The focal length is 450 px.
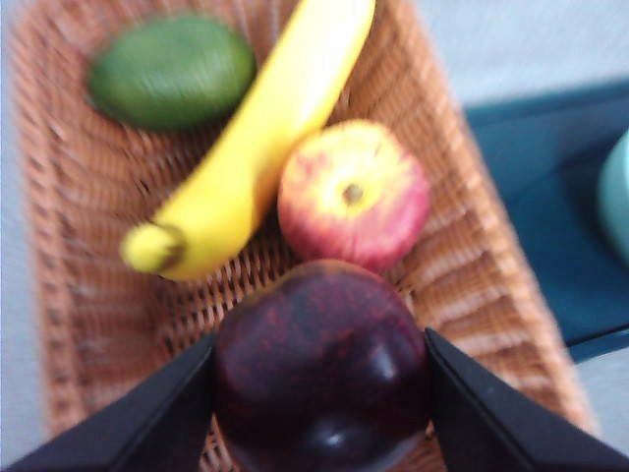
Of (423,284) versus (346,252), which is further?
(423,284)

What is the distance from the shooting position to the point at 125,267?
21.4 cm

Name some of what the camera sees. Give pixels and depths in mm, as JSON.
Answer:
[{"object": "plum", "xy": [322, 365], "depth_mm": 92}, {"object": "apple", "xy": [354, 193], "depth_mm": 191}]

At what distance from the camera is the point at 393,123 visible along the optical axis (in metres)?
0.245

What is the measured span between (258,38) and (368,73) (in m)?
0.068

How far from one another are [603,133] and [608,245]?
0.080 metres

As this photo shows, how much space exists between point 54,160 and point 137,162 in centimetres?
5.6

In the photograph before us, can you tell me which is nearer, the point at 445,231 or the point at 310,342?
the point at 310,342

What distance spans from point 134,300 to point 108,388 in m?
0.045

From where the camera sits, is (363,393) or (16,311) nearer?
(363,393)

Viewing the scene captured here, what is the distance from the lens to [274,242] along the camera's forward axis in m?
0.248

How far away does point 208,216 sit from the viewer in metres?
0.185

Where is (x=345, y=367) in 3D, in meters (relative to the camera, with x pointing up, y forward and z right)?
(-0.027, 0.092, 0.005)

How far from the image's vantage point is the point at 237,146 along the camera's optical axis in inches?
8.55

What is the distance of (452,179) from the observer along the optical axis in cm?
21.5

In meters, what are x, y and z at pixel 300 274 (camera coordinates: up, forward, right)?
(-0.009, 0.110, -0.005)

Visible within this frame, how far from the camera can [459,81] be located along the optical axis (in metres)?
0.305

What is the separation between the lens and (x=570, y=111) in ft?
0.990
